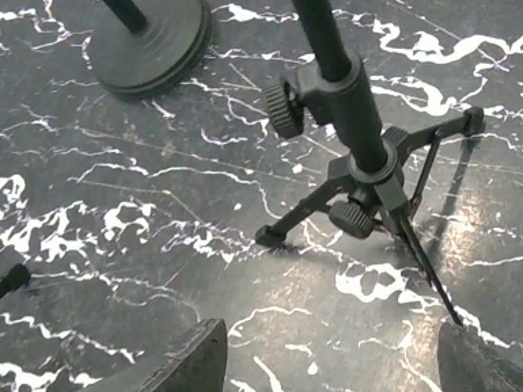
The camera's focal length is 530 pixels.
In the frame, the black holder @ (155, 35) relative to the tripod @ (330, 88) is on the left.
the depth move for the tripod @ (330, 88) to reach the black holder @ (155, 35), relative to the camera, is farther
